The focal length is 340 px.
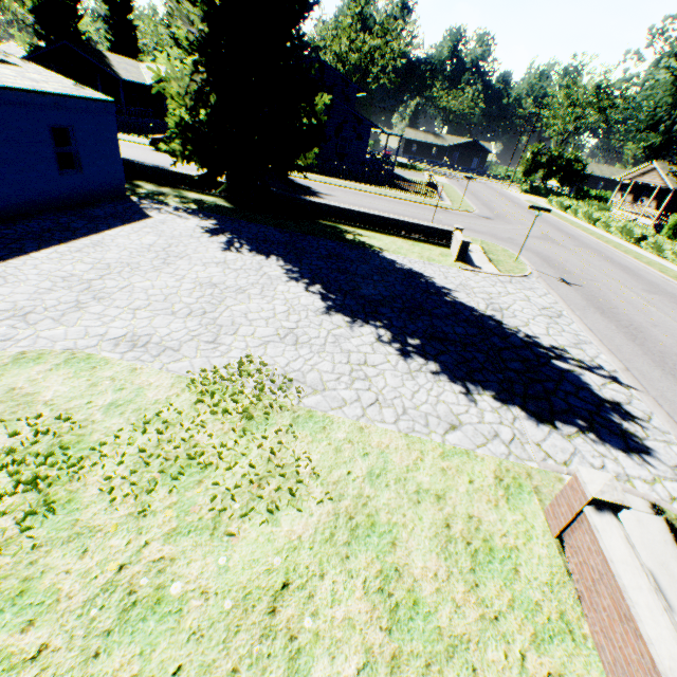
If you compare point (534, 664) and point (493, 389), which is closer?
point (534, 664)

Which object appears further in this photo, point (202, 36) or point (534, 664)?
point (202, 36)

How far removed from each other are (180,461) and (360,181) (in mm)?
30565

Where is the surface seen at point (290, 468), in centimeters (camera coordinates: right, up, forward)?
(-67, -180, 471)

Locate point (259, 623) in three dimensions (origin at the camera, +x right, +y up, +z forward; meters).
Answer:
(-0.75, -2.72, 3.22)

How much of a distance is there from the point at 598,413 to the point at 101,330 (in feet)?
33.0

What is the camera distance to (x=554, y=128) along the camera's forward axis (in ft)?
216

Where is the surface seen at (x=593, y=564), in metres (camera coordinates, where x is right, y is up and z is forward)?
(2.86, -2.52, 3.78)

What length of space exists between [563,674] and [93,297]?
9.65m

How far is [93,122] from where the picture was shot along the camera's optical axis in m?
12.7

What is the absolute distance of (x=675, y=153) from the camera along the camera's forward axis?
2922 cm

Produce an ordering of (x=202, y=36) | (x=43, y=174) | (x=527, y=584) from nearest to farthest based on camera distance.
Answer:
(x=527, y=584), (x=43, y=174), (x=202, y=36)

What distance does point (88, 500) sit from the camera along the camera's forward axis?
390 cm

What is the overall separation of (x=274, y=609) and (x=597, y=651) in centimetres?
334

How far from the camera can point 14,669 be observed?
2723 millimetres

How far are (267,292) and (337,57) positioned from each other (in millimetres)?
73786

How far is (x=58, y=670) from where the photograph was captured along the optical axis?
9.05ft

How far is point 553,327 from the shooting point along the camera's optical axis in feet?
33.6

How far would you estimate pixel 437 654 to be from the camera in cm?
325

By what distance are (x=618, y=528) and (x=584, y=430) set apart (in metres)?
3.03

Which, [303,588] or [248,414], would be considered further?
[248,414]

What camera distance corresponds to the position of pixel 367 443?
5.30 meters

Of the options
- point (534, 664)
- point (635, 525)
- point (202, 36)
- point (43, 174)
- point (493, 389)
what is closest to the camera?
point (534, 664)
